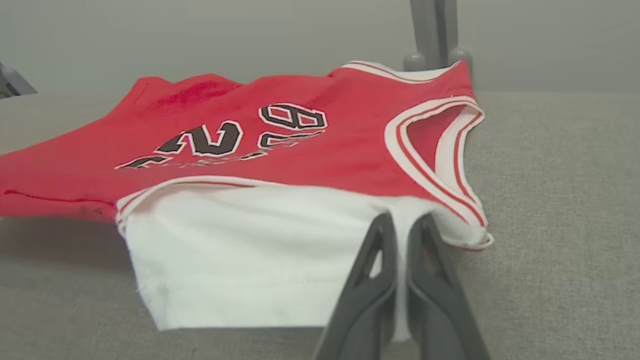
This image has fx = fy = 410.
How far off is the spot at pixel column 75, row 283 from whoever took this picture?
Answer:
32.7 cm.
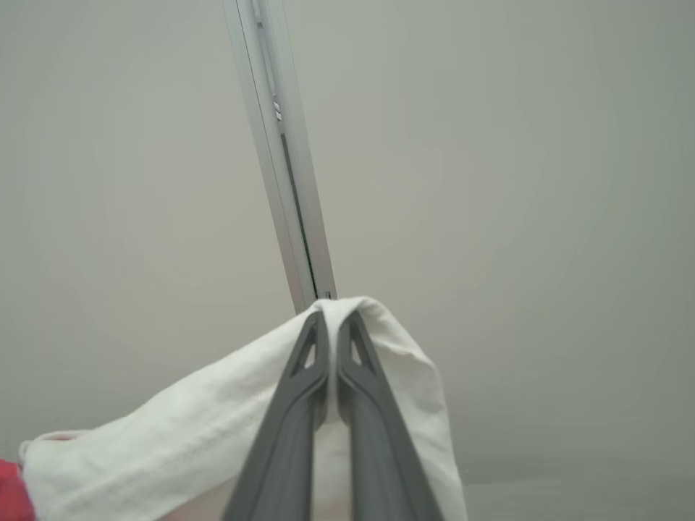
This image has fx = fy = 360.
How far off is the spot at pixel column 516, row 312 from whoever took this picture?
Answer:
55.2 cm.
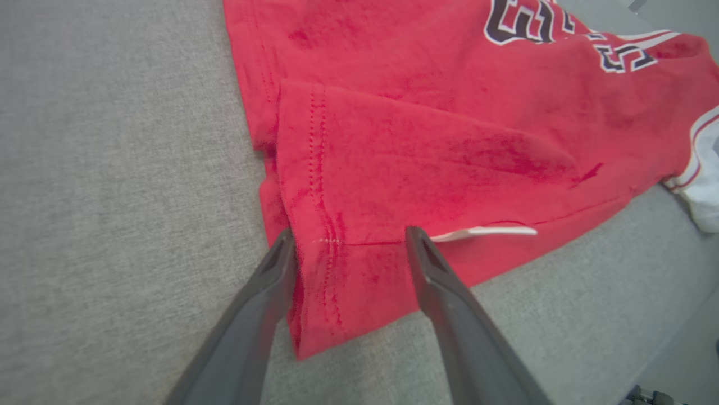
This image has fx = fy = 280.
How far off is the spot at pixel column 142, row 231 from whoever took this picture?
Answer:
10.0 cm.
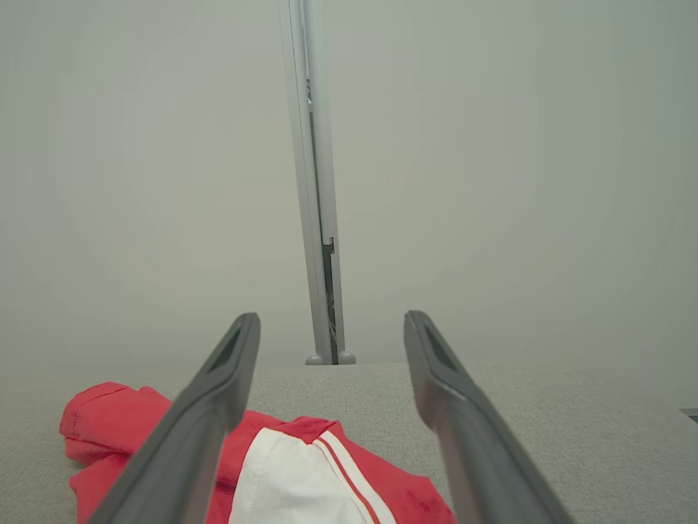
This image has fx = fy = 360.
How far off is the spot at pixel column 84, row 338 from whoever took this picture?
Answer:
79.9 cm.
